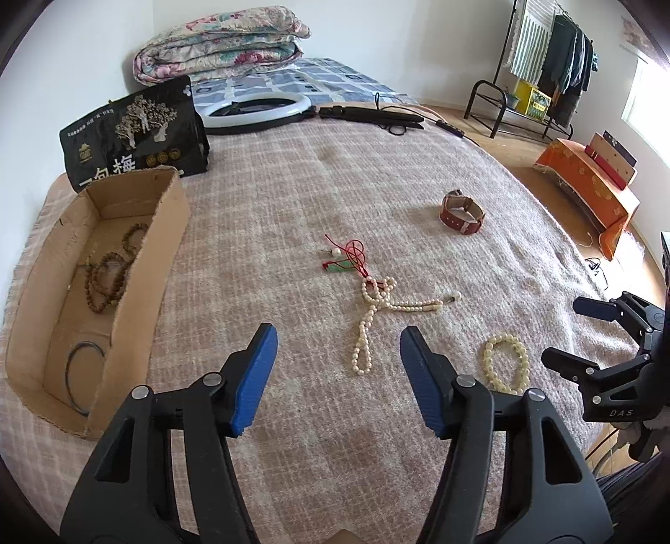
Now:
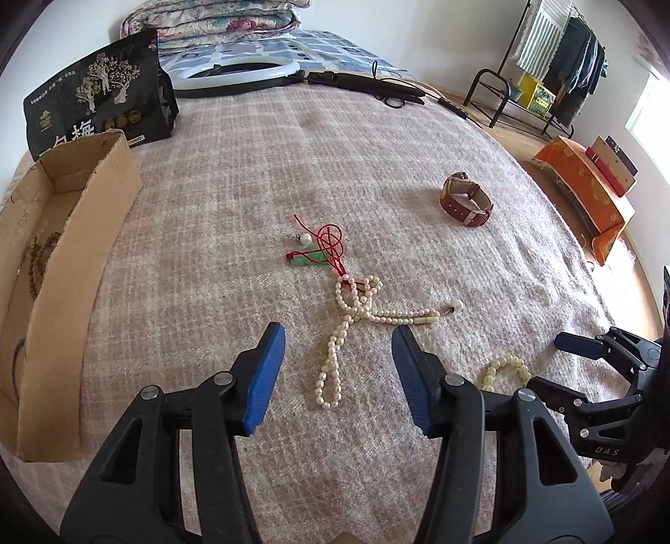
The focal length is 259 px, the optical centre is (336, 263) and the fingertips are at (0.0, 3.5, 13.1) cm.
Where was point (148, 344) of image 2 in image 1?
[215, 336]
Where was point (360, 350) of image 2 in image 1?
[383, 331]
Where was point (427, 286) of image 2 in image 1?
[432, 282]
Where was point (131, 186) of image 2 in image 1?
[184, 214]
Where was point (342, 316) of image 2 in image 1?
[368, 306]
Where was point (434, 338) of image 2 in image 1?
[439, 321]
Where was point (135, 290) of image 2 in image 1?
[199, 297]
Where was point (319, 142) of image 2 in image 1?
[337, 174]
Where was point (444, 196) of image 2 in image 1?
[443, 211]
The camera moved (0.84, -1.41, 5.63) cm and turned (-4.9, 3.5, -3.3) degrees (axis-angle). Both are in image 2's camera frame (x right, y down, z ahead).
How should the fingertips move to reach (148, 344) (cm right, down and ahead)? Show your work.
Match in image 1: (215, 336)
Lens distortion: too large to triangulate
Estimated depth ~ 12.4 cm
Right of the camera ~ -11.7 cm
Down from the camera ~ 5.0 cm
Offset = (right, down, depth) - fingertips = (-11.7, 5.0, 12.4) - (0.0, 3.5, 13.1) = (-11.7, 1.5, -0.7) cm
Is that point where the fingertips would close? no
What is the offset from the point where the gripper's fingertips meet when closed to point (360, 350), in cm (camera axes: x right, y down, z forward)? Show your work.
Match in image 1: (383, 331)
Lens distortion: small
Corrected for the turn = (383, 331) rotated by (4.9, -3.5, 3.3) degrees = (363, 309)
Parallax in y = 309 - 350 = -41 px
Pixels from centre = 309 - 263 = 46 px
Depth = (focal length * move down - pixels from centre * move ahead) / parallax = (259 * (-1.41) - 46 * 5.63) / (-41) = (-365.19 - 258.98) / (-41) = -624.17 / (-41) = 15.2 cm
Right of the camera ~ 1.5 cm
Down from the camera ~ 5.4 cm
Offset = (right, down, depth) - fingertips = (1.5, 5.4, 15.2) - (0.0, 3.5, 13.1) = (1.5, 1.9, 2.1) cm
Is that point where the fingertips would close? no
